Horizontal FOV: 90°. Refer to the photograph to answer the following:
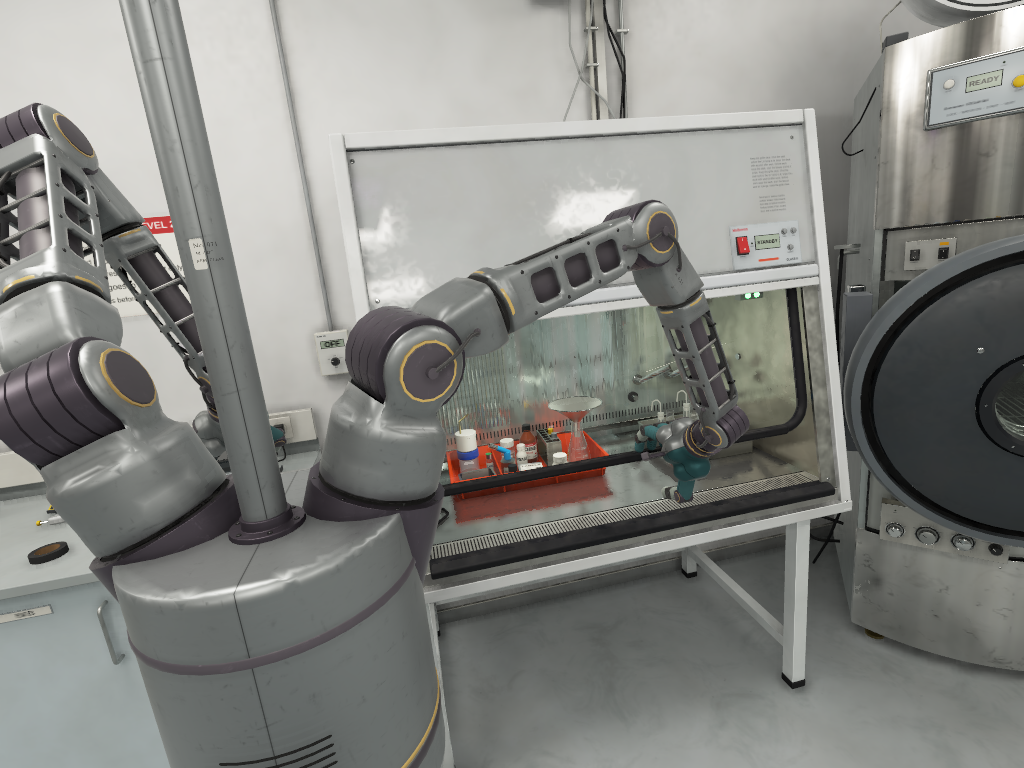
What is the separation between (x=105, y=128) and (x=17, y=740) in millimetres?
1773

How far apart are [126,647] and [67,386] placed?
1150 mm

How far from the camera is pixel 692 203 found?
141.6 cm

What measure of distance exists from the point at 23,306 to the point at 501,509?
1236 millimetres

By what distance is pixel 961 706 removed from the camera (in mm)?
1636

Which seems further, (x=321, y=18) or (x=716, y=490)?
(x=321, y=18)

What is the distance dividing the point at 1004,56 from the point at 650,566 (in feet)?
7.002

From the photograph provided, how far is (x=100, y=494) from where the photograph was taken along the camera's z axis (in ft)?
1.904

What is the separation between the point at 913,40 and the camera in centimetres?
148.2

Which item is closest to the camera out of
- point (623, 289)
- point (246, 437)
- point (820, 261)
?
point (246, 437)

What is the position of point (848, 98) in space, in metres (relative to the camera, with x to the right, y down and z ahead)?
(1.420, -1.205, 2.171)

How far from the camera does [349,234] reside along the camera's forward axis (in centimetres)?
123.7

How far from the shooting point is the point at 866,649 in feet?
6.214

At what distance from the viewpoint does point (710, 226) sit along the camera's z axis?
142.9 cm

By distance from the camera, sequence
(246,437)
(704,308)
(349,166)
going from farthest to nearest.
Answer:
(349,166) > (704,308) > (246,437)

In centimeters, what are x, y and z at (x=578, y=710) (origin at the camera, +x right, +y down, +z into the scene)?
(22.8, 111.9, 176.4)

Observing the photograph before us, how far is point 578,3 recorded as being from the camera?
1875 millimetres

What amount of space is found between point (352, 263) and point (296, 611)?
89.5 centimetres

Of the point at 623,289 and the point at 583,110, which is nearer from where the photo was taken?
the point at 623,289

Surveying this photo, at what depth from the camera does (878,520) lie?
1.847m

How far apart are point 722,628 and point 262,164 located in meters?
2.453

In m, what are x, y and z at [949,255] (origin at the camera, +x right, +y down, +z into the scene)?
(1.312, -0.385, 1.543)

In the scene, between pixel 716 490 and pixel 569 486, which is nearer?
pixel 716 490
